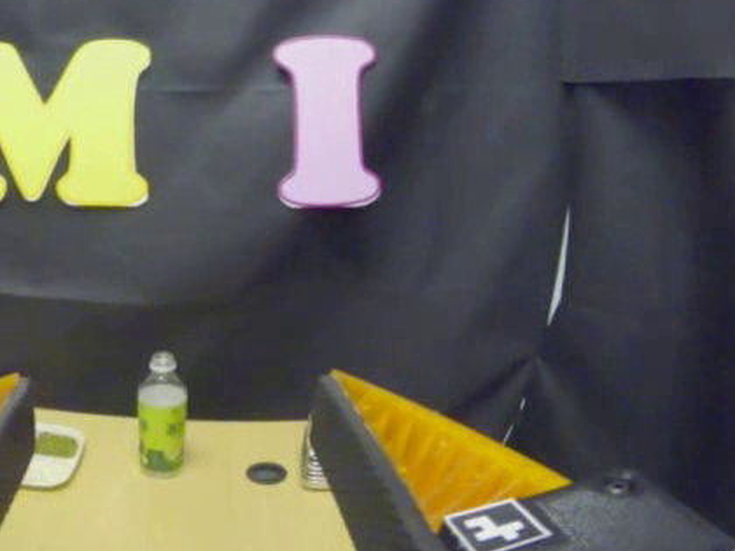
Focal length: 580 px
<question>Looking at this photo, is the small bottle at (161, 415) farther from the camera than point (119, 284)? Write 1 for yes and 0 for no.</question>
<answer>0</answer>
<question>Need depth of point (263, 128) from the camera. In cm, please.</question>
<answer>~83.4 cm</answer>
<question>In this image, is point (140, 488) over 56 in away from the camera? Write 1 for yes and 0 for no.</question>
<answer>0</answer>
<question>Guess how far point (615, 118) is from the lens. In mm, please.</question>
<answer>~850 mm</answer>
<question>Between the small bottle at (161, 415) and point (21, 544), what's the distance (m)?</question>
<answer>~0.253 m</answer>
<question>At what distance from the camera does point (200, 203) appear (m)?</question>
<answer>~0.845 m</answer>
